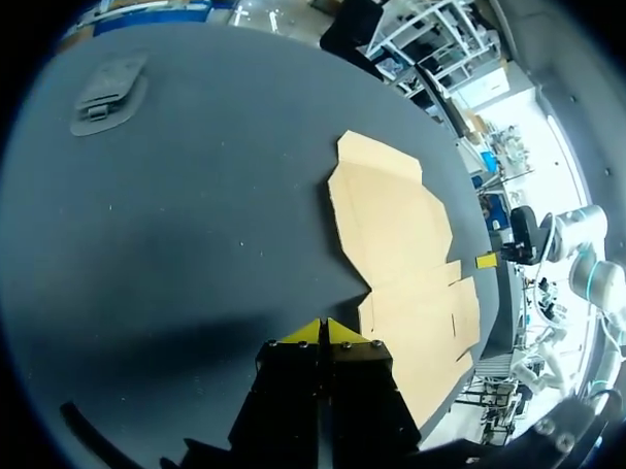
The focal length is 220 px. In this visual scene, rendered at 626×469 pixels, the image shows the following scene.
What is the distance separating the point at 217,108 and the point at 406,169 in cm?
27.2

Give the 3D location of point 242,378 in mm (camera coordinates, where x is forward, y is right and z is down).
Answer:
(116, -48, 95)

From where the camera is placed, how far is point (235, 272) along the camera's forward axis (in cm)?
13.8

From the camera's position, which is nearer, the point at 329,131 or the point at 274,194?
the point at 274,194

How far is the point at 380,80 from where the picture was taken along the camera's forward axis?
1.314 feet

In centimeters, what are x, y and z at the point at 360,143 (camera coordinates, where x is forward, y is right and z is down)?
(24.3, 5.6, -11.1)

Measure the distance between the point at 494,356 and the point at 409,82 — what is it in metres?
3.565

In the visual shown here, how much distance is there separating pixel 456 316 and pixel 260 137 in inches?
15.16

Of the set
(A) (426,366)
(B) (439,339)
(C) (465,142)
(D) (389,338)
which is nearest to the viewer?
(D) (389,338)

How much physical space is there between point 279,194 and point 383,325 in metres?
0.157

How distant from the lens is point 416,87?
2.530 metres

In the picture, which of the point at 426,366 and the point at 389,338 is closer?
the point at 389,338

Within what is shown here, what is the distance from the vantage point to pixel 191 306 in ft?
0.377

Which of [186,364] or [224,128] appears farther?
[224,128]

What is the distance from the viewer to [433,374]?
22.4 centimetres

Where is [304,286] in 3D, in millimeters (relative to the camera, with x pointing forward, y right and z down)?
(163, -6, 39)

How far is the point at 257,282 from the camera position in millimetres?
143

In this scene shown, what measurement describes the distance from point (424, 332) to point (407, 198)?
0.185 meters

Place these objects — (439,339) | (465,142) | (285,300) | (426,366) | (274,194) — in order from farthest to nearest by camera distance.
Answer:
(465,142) → (439,339) → (426,366) → (274,194) → (285,300)

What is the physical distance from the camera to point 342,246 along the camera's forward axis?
179mm

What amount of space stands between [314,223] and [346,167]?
0.085m

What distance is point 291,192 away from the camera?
180mm

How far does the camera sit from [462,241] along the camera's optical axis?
0.384 m
